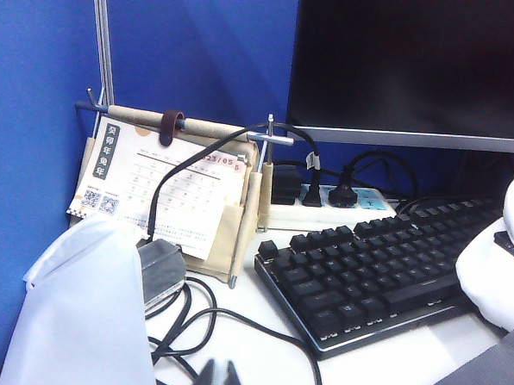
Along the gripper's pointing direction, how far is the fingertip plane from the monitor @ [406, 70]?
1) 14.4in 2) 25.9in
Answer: 1) 14.4in
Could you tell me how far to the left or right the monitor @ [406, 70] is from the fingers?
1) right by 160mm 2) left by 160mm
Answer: 1) right by 160mm
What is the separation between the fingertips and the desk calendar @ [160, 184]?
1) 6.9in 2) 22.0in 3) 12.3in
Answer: 3) 12.3in
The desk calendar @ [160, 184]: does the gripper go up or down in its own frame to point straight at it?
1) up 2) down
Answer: 2) down
